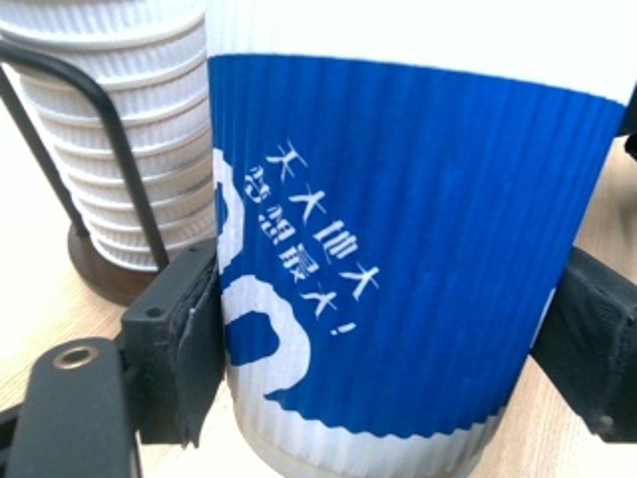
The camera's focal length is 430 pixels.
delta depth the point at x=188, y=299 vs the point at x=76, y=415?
About 2.2 cm.
